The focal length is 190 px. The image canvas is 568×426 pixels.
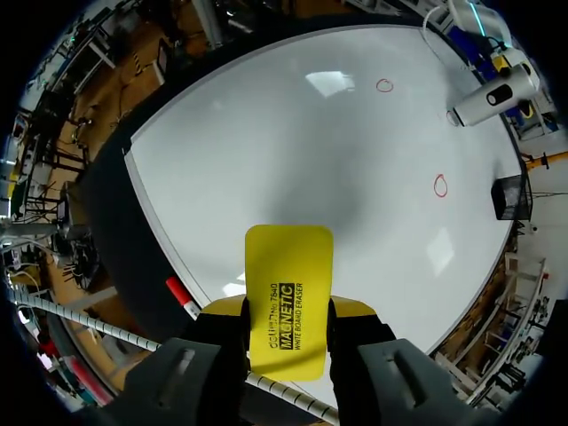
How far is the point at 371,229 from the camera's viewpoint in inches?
7.76

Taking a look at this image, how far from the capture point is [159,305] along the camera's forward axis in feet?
0.62

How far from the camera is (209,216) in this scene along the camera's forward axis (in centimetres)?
19.2

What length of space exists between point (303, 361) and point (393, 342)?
6.2 centimetres

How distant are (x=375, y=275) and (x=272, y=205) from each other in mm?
145

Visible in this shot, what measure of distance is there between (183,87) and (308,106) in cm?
19.0

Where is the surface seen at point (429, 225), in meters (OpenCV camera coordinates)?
(0.189, 0.012, 0.200)

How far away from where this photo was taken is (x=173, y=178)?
0.19 meters

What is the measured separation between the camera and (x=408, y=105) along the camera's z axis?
20.2cm

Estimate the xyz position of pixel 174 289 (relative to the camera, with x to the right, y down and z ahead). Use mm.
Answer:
(-140, 89, 186)

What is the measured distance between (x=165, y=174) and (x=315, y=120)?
19.4cm

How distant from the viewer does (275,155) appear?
19.5 cm

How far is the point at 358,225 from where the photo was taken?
19.7cm

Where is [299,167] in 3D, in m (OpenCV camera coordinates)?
(0.012, -0.054, 0.196)

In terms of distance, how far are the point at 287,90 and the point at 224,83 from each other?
0.09 m

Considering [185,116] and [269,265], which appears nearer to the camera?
[269,265]

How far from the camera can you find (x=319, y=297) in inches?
3.75

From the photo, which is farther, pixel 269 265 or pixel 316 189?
pixel 316 189

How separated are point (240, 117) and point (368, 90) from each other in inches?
7.07

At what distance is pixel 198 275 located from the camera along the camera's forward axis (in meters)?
0.19
